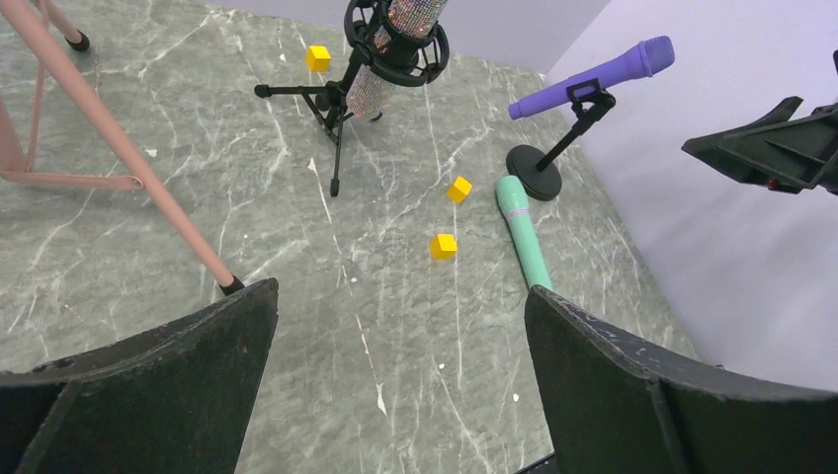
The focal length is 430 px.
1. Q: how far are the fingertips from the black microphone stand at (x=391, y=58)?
The gap between the jaw tips and the black microphone stand at (x=391, y=58) is about 27.9 centimeters.
